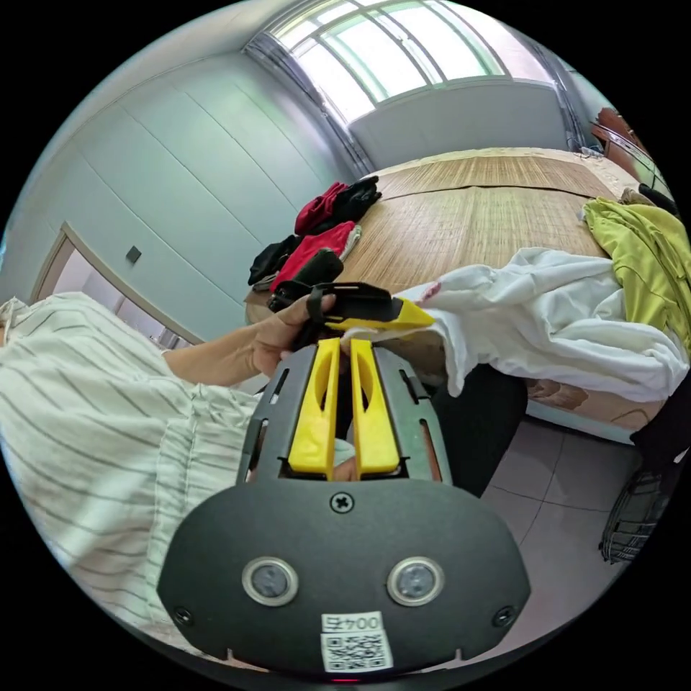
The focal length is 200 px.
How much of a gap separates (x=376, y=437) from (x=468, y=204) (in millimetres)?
1000

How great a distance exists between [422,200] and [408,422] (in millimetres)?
1151

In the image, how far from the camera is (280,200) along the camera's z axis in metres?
1.855

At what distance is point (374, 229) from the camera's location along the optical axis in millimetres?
871

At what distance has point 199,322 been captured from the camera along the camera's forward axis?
1.588 meters

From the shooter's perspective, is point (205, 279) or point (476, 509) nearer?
point (476, 509)

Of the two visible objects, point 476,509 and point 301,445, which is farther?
point 301,445

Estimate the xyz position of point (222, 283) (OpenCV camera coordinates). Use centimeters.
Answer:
(-120.7, -65.3, 168.3)

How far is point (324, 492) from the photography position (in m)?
0.047

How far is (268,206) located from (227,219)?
1.647ft

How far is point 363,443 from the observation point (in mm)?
66

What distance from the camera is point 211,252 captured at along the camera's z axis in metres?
1.514

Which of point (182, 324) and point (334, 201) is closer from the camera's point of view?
point (334, 201)

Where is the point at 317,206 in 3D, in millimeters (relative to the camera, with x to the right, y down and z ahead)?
(-188, -911, 1072)

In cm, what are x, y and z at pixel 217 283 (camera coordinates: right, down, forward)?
(-124.7, -65.2, 163.9)

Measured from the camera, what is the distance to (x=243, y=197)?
5.113 feet

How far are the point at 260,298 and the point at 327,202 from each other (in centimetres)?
71.4

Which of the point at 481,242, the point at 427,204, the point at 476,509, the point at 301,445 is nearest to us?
the point at 476,509

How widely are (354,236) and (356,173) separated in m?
2.583

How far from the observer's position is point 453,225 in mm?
603

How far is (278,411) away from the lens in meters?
0.076

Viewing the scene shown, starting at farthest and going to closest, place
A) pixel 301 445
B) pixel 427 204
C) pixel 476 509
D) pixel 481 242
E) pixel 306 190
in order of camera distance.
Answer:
pixel 306 190, pixel 427 204, pixel 481 242, pixel 301 445, pixel 476 509

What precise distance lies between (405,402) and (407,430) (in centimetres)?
1.3
